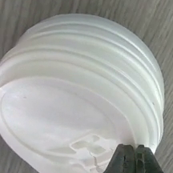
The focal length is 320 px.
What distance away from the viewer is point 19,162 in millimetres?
233

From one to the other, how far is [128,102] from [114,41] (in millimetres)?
30

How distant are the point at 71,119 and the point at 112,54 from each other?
0.035 meters

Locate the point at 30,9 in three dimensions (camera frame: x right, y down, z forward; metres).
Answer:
(-0.028, -0.039, 0.172)

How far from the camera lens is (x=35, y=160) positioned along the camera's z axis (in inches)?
6.76

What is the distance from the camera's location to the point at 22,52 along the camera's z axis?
147 millimetres

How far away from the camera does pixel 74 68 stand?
0.139 meters

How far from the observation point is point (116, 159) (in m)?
0.119

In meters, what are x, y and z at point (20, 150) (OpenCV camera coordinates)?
(-0.034, 0.034, 0.171)

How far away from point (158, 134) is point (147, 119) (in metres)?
0.014

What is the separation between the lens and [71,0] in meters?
0.164

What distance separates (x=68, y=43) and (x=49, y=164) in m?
0.066

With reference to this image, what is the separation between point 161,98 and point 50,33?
0.209ft

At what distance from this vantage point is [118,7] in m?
0.160

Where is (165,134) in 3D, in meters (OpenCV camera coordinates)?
(0.050, 0.030, 0.192)

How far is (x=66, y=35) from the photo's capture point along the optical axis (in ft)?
0.489

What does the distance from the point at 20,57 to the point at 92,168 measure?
0.215 feet

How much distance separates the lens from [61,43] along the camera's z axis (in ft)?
0.478
